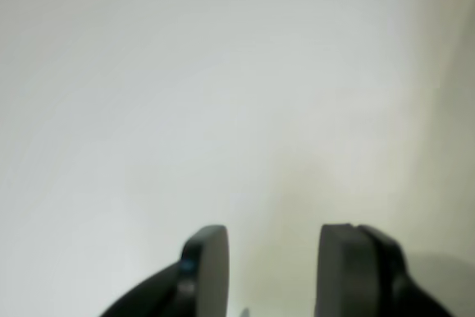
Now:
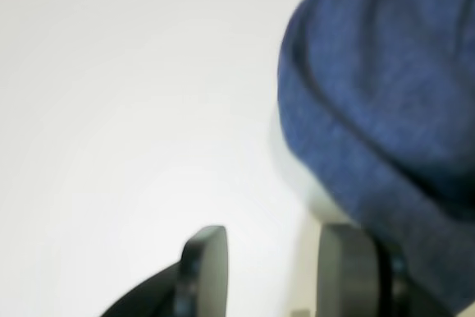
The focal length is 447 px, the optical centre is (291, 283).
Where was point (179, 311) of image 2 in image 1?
on the gripper
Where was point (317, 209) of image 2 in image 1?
out of view
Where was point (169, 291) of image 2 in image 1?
on the gripper
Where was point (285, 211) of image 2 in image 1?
out of view
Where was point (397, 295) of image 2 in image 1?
on the gripper
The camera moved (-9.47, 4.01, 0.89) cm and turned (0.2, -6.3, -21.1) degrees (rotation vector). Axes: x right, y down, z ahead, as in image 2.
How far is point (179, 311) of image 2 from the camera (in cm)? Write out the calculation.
In image 1: it moves with the camera, so can't triangulate
Depth by eye ≈ 8.6 cm
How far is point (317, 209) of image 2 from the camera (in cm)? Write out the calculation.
In image 1: out of view, so can't triangulate
Depth by eye ≈ 16.8 cm
